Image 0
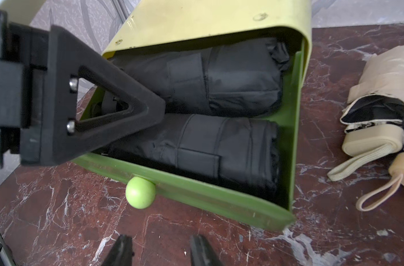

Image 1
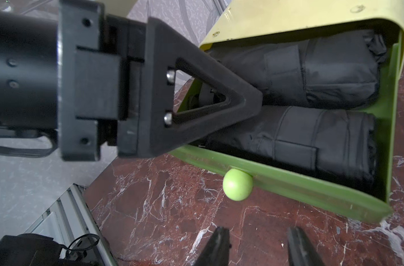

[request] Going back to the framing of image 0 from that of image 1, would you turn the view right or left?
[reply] right
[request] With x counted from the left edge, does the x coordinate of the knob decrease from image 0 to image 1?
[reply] no
